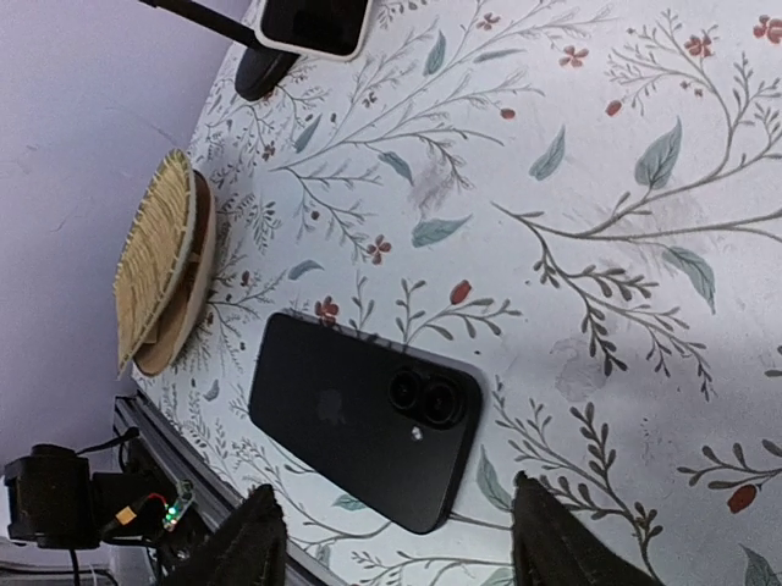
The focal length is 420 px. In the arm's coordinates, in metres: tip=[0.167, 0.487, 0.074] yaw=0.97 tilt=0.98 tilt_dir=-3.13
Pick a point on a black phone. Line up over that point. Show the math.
Black phone: at (367, 419)
Going straight down, the gripper lands at: (510, 470)
Error right in the image ≈ -0.064 m
Error up in the image ≈ 0.021 m
Image right, in the arm's axes = (cos(yaw), sin(yaw)) = (cos(0.97), sin(0.97)) = (0.565, 0.825)
Image up, in the arm's axes = (-sin(yaw), cos(yaw)) = (-0.825, 0.565)
Move = error right × image right + error up × image up = -0.064 × (0.565, 0.825) + 0.021 × (-0.825, 0.565) = (-0.053, -0.041) m
Goal = tip + move = (0.167, 0.487) + (-0.053, -0.041) = (0.114, 0.446) m
Length of the move = √((-0.053)² + (-0.041)²) = 0.067 m
Already lined up (within 0.02 m)? 0.067 ≥ 0.02, so no
